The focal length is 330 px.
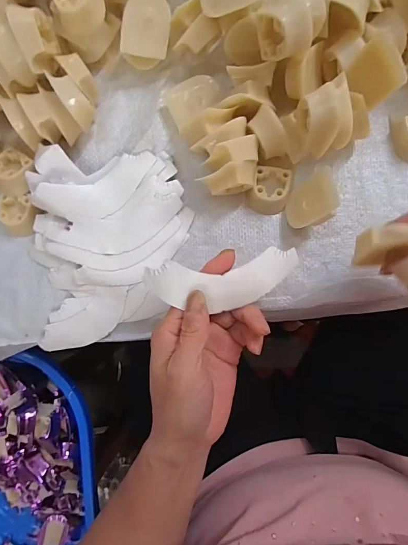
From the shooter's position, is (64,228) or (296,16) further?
(64,228)

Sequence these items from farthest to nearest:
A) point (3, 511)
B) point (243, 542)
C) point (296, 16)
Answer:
point (3, 511) → point (243, 542) → point (296, 16)

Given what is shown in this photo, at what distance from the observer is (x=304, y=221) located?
270 mm

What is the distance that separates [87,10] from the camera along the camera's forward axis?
0.26 m

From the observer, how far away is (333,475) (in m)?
0.28

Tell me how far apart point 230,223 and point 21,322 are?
0.21 m

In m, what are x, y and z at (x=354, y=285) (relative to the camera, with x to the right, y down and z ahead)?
(0.128, 0.011, 0.284)

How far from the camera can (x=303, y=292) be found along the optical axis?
0.29 m

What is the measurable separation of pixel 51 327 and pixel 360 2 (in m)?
0.35

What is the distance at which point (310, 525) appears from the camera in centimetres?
24.7

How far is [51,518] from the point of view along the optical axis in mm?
515

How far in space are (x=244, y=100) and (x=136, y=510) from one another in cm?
31.3

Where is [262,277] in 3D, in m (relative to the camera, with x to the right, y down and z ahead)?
(0.042, 0.004, 0.238)

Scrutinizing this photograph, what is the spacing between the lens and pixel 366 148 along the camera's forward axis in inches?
11.33

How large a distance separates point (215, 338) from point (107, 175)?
6.75 inches

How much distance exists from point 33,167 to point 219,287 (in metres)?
0.20

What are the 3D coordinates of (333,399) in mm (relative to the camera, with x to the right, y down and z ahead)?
(168, 164, 429)

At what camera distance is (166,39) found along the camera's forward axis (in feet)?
0.92

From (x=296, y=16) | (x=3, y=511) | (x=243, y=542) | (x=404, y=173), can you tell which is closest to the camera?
(x=296, y=16)

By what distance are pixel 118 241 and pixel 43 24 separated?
7.01 inches

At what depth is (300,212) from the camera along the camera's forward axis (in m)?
0.27

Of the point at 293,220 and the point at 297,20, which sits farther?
the point at 293,220
